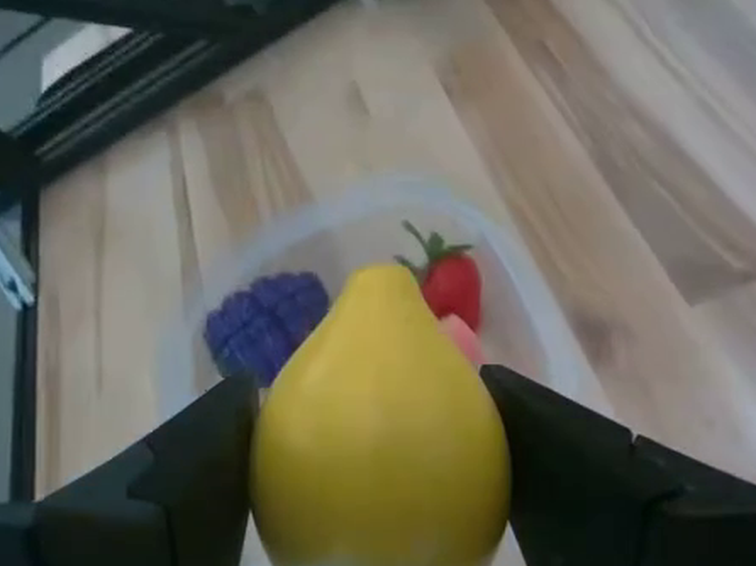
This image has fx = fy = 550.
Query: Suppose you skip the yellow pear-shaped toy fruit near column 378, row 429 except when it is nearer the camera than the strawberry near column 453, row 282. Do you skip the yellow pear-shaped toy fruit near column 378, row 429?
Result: no
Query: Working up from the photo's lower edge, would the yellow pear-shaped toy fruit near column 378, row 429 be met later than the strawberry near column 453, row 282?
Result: no
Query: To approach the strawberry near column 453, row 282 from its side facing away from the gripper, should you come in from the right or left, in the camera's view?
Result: right
